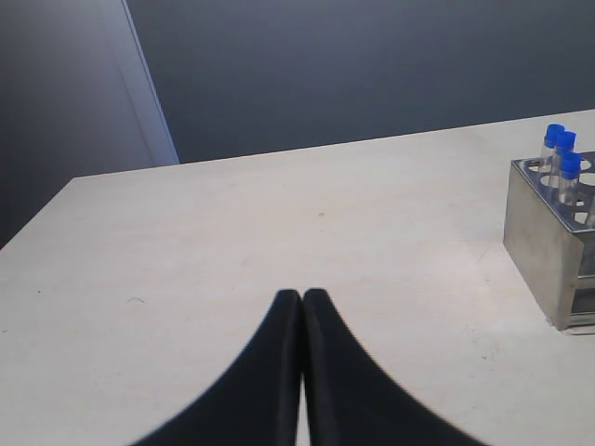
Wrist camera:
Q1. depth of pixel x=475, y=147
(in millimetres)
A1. 641 millimetres.

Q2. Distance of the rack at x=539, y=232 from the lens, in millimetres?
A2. 362 millimetres.

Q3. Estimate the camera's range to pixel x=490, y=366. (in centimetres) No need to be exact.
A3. 33 centimetres.

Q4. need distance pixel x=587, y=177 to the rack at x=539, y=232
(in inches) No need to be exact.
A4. 3 inches.

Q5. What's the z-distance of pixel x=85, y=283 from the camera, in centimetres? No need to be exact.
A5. 50 centimetres.

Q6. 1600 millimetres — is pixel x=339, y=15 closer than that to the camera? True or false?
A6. True.

